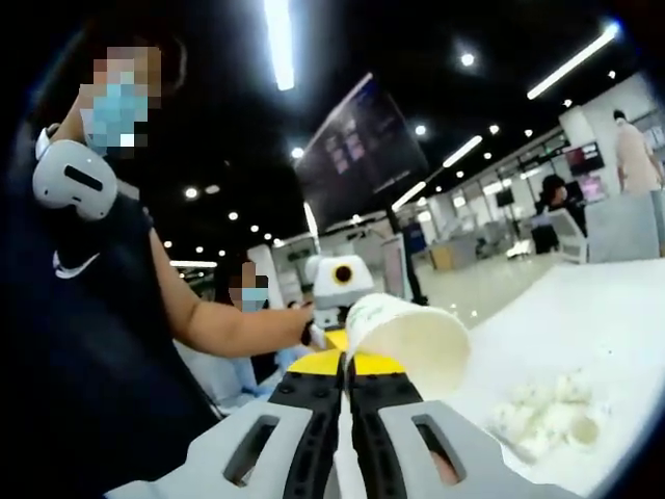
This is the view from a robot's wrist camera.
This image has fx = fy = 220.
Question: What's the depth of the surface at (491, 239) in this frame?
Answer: Approx. 4.84m.

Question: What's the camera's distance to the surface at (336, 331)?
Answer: Approx. 0.20m.

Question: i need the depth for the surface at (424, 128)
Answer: Approx. 2.72m.

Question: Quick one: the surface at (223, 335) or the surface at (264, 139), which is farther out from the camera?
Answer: The surface at (264, 139).

